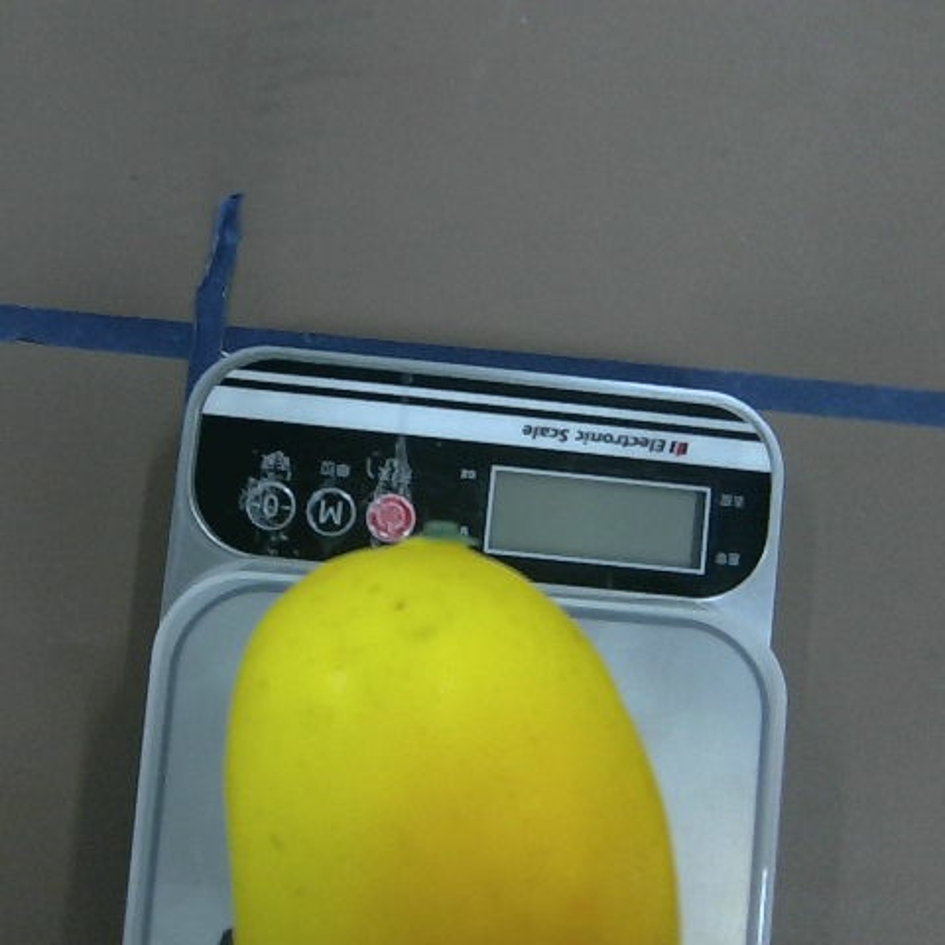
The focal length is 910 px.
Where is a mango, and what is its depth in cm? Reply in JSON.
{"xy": [441, 782], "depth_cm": 11.9}
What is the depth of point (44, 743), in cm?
23.6
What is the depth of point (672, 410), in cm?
22.1
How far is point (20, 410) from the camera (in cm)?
23.9
